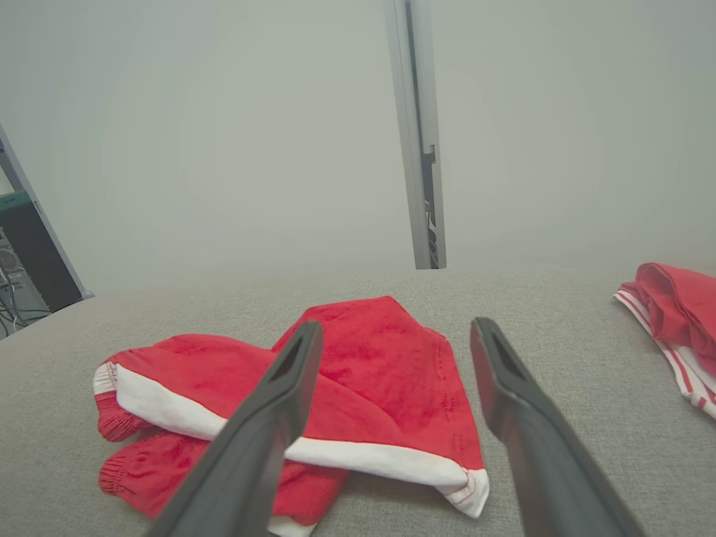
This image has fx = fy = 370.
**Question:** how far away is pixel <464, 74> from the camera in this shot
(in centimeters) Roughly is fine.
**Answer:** The depth is 63 centimeters.

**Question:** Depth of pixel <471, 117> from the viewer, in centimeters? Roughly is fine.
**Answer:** Roughly 65 centimeters.

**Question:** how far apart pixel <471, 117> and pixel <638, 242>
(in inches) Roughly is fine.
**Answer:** roughly 16 inches

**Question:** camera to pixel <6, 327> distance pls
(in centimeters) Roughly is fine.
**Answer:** Looks like 128 centimeters.

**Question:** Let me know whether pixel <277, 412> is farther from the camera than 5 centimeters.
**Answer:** yes

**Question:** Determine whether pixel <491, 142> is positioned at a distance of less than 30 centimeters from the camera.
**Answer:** no

